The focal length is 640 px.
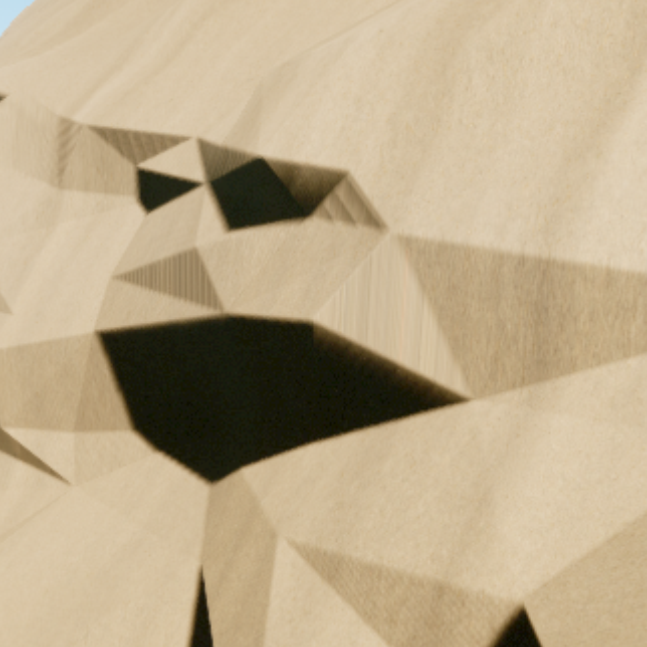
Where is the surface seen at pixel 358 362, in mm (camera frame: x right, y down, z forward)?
(144, 163, 2717)

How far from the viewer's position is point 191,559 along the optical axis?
334cm

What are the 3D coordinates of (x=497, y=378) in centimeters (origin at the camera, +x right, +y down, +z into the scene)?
(66, 21, 248)

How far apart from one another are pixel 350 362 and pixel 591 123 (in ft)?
4.29

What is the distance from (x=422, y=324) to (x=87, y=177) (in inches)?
132

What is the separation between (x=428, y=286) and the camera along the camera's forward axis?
2536mm

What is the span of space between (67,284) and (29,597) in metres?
2.11

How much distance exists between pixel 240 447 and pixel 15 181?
11.4 feet

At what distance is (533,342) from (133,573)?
2492mm

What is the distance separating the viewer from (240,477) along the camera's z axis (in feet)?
11.1

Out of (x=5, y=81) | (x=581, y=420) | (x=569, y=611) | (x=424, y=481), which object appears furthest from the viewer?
(x=5, y=81)

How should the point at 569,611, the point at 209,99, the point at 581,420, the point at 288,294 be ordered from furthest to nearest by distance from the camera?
the point at 209,99 → the point at 288,294 → the point at 581,420 → the point at 569,611

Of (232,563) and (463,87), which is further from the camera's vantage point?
(232,563)

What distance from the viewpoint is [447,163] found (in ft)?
8.53

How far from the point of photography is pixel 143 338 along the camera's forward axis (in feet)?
13.1

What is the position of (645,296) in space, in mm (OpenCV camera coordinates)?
(1072, -92, 2178)

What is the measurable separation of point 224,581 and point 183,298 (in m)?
1.53

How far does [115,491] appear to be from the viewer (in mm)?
4244

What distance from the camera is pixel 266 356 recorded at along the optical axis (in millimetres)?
3174

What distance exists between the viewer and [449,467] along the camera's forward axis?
7.95ft

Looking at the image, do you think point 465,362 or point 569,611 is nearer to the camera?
point 569,611

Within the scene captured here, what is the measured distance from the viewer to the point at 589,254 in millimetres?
2240
